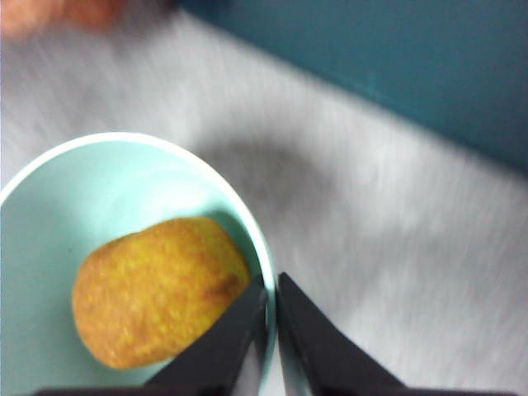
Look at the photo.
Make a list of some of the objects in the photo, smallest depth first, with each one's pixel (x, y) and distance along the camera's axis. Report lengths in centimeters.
- orange brown bread: [140, 299]; 12.9 cm
- dark teal box: [458, 69]; 16.5 cm

